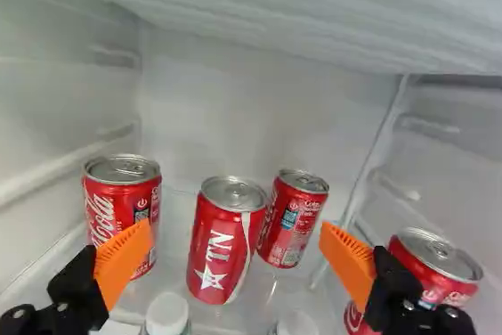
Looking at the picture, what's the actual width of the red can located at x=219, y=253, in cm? around 5 cm
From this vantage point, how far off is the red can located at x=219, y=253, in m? around 0.16 m
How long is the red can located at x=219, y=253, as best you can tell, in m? around 0.11 m
